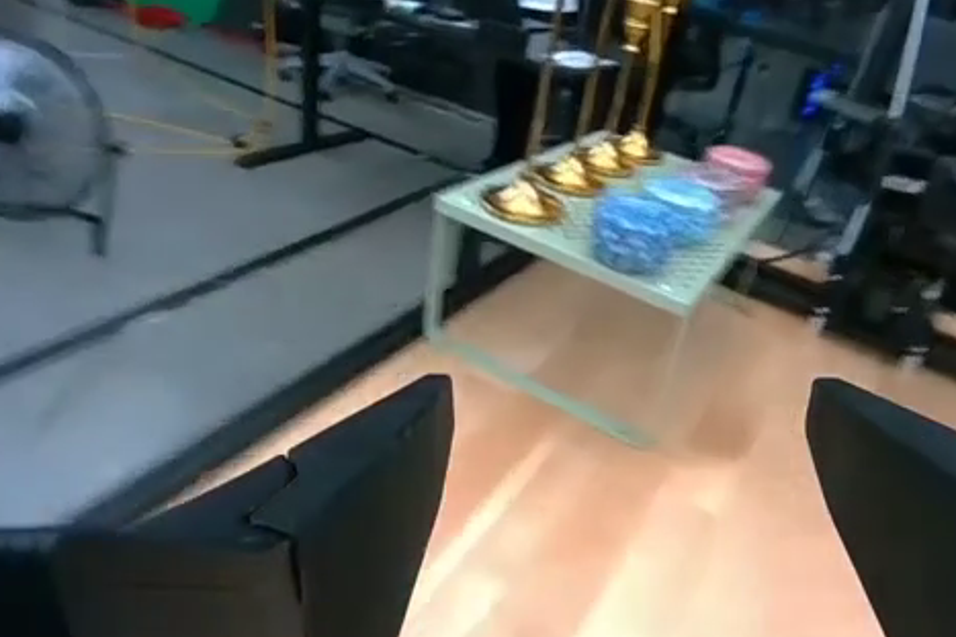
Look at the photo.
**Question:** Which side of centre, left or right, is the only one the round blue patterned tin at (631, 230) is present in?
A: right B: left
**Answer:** A

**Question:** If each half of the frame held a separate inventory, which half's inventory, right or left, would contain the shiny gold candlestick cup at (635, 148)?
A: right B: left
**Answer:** A

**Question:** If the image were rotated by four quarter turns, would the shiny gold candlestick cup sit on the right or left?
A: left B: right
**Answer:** B

